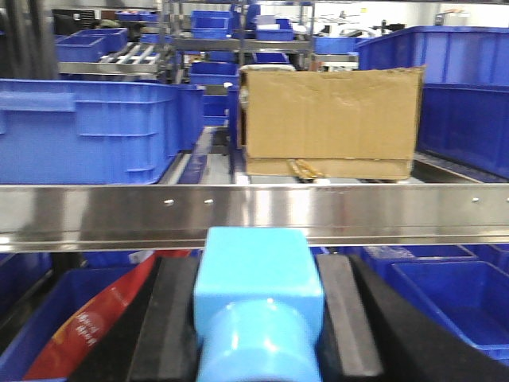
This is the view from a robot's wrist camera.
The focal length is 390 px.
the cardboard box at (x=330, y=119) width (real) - 18.7 cm
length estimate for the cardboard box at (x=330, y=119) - 34.4 cm
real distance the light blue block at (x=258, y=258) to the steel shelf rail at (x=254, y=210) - 50.7 cm
